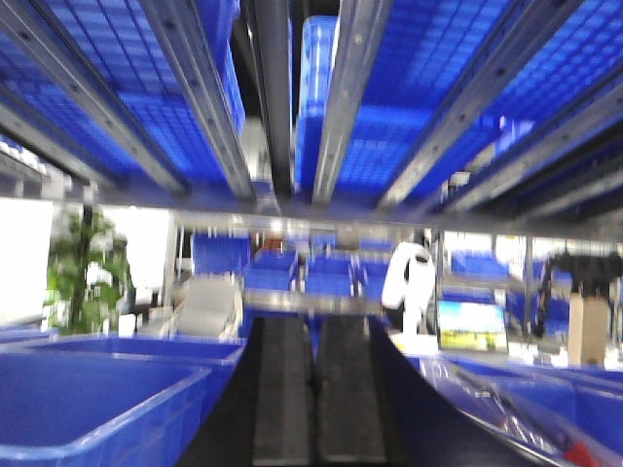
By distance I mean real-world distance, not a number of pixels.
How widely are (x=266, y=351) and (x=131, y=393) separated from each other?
61.0 centimetres

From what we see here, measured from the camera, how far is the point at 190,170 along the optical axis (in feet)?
3.331

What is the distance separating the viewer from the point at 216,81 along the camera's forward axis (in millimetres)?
578

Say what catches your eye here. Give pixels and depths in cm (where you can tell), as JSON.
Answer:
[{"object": "blue tub", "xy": [96, 398], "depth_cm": 64.1}, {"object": "plant", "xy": [82, 271]}]

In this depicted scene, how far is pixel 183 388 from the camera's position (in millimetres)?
520

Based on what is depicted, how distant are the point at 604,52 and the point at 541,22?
0.175m

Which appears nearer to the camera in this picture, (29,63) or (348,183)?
(29,63)

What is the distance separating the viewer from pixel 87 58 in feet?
1.943

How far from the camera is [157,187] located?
1.113 meters

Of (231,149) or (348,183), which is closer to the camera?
(231,149)

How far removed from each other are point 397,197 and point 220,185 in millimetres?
404

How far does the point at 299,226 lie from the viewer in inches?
48.38

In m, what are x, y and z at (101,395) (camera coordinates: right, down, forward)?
(-0.276, 0.234, 0.641)

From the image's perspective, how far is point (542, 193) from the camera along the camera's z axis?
1.093 metres

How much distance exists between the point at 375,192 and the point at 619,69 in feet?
2.044

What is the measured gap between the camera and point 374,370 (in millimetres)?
98

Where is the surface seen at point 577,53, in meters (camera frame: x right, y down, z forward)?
(0.312, -0.193, 0.567)

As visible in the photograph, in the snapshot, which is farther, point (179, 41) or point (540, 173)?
point (540, 173)
